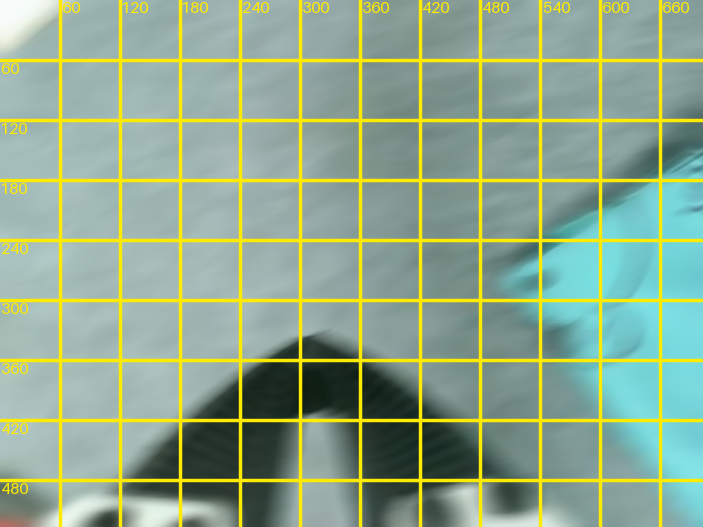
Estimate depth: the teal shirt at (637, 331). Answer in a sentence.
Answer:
I'd say 228 millimetres.
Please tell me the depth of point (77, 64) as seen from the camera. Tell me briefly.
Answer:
280 millimetres or so.
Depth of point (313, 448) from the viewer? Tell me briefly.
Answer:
Depth: 258 millimetres.
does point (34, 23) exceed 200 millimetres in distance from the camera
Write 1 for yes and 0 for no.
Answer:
1
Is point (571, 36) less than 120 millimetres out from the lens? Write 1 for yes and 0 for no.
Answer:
0
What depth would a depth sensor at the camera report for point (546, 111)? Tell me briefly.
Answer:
Looks like 249 millimetres.
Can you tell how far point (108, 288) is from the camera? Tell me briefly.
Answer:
Approximately 274 millimetres.
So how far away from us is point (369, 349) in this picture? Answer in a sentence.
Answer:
Point (369, 349) sits about 256 millimetres away.
